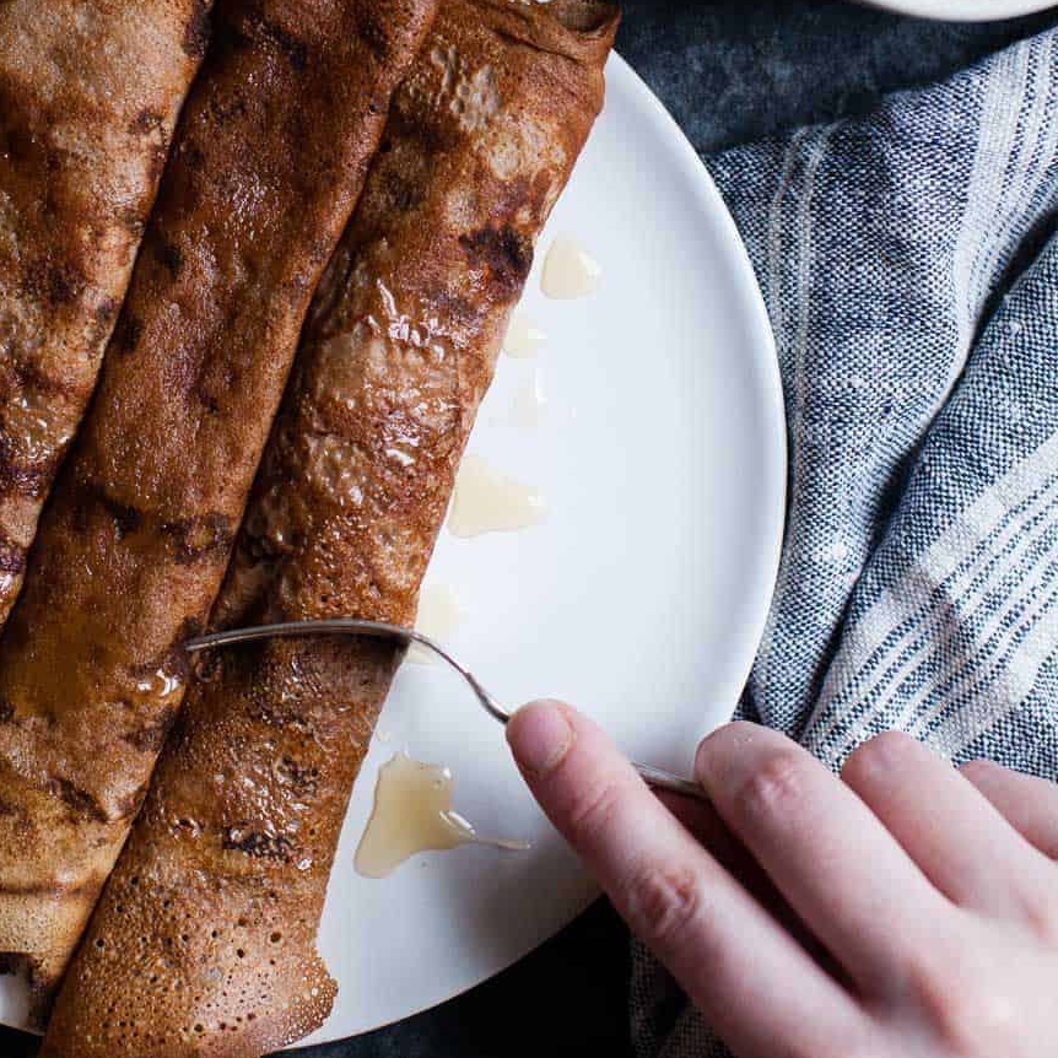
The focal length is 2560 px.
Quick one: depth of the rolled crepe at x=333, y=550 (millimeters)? roughly 434 mm
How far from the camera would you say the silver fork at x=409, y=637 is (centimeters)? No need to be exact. roughly 43 cm
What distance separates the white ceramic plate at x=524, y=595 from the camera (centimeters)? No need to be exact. roughly 47 cm
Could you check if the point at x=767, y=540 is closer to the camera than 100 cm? yes
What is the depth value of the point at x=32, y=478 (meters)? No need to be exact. roughly 0.44 m
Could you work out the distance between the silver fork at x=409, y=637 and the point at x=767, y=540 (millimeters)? roughly 73 mm
